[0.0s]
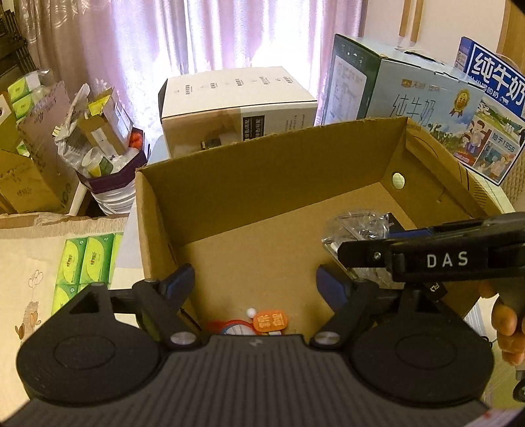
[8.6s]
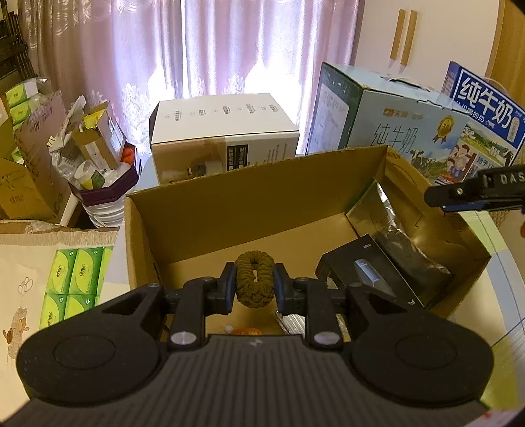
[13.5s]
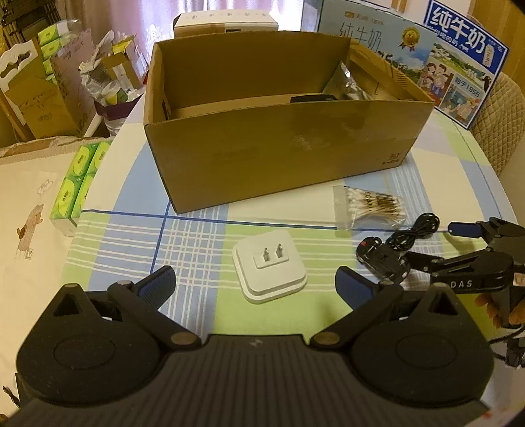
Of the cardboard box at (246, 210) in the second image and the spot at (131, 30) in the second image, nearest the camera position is the cardboard box at (246, 210) in the second image.
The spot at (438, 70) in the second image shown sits 19.5 in from the camera.
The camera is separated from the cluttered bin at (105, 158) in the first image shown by 27.3 in.
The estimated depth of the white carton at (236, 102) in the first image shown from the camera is 10.0 in.
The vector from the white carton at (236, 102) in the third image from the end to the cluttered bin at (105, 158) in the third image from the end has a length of 25.8 in.
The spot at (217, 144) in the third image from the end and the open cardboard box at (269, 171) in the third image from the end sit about 2.9 in from each other.
